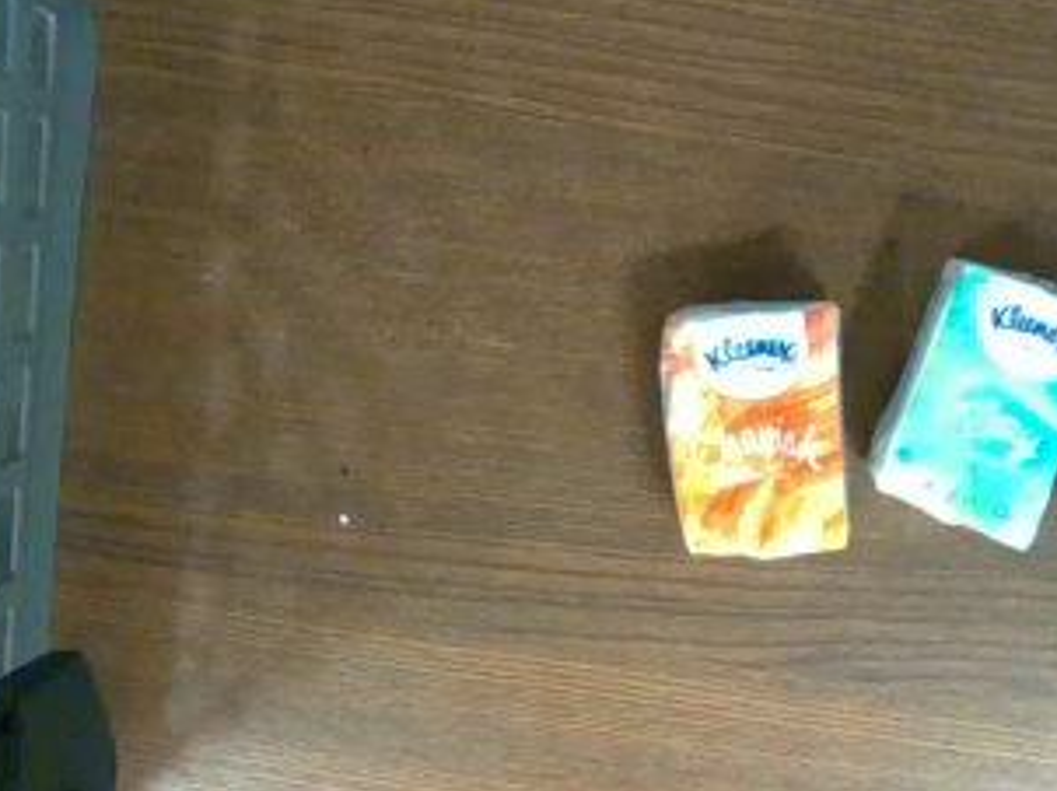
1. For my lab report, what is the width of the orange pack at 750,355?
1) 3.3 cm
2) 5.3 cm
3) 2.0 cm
2)
